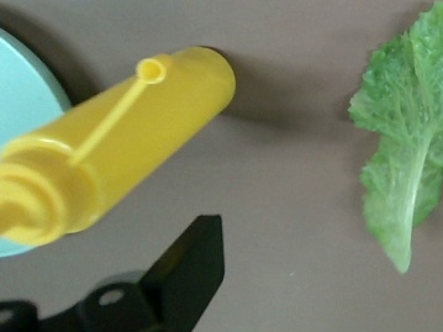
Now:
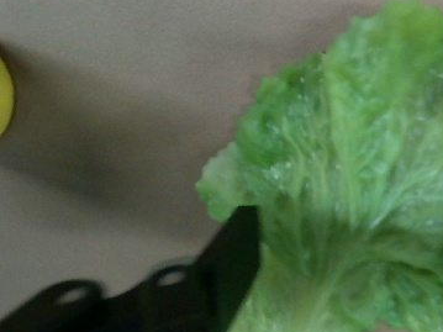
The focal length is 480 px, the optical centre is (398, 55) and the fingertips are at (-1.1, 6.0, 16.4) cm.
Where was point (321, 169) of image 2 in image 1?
[409, 94]
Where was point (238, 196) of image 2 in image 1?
[369, 116]
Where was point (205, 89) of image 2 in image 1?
[338, 61]
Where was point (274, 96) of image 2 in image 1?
[379, 61]
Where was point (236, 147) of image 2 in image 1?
[363, 91]
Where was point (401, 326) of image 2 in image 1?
out of view
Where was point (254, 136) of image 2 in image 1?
[372, 83]
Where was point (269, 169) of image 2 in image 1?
[381, 99]
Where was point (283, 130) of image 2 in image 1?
[386, 78]
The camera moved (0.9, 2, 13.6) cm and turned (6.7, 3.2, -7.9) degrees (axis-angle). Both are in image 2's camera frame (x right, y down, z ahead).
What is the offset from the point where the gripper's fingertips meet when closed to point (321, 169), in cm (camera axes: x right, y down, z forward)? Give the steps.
In image 1: (409, 94)
Lens distortion: small
Corrected for the turn = (409, 94) rotated by (-6.7, -3.2, 7.9) degrees = (373, 150)
Shift in x = 373 − 321 = 52 px
Pixels from centre = 373 − 398 = -25 px
Depth = (focal length × move right − pixels from centre × move ahead) ÷ shift = (480 × 0.9 − (-25) × 13.6) ÷ 52 = (432 − (-340)) ÷ 52 = 772 ÷ 52 = 14.8 cm
Right of the camera = (x − centre x) × depth ÷ focal length = (321 − 398) × 14.8 ÷ 480 = -2.4 cm
Down from the camera = (y − centre y) × depth ÷ focal length = (169 − 55) × 14.8 ÷ 480 = 3.5 cm
Offset = (right, down, depth) − fingertips = (-2.4, 3.5, 14.8) − (-1.1, 6.0, 16.4) = (-1.3, -2.5, -1.6) cm
If I closed now, would that point be between the fingertips? no
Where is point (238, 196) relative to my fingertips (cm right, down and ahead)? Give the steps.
In image 1: (369, 116)
Lens distortion: small
Corrected for the turn = (369, 116) rotated by (-6.7, -3.2, 7.9) degrees = (329, 168)
Shift in x = 329 − 238 = 91 px
Pixels from centre = 329 − 398 = -69 px
Depth = (focal length × move right − pixels from centre × move ahead) ÷ shift = (480 × 0.9 − (-69) × 13.6) ÷ 91 = (432 − (-938.4)) ÷ 91 = 1370.4 ÷ 91 = 15.1 cm
Right of the camera = (x − centre x) × depth ÷ focal length = (238 − 398) × 15.1 ÷ 480 = -5.0 cm
Down from the camera = (y − centre y) × depth ÷ focal length = (196 − 55) × 15.1 ÷ 480 = 4.4 cm
Offset = (right, down, depth) − fingertips = (-5.0, 4.4, 15.1) − (-1.1, 6.0, 16.4) = (-3.9, -1.6, -1.3) cm
If I closed now, would that point be between the fingertips? maybe
